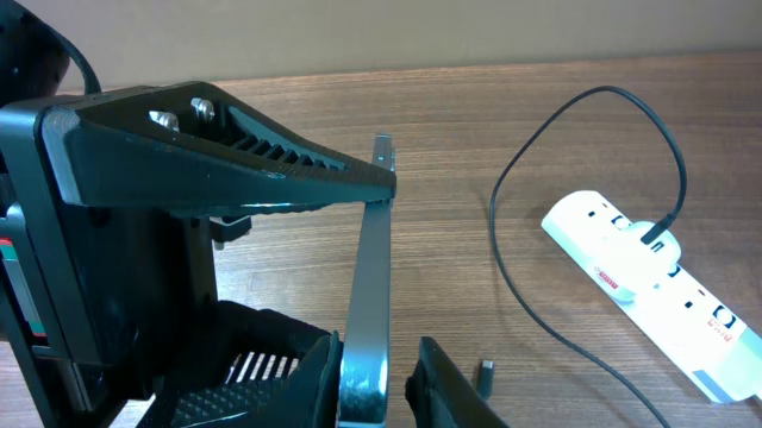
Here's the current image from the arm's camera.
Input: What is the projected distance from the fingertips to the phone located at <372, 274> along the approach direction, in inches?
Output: Roughly 0.3 in ahead of the tips.
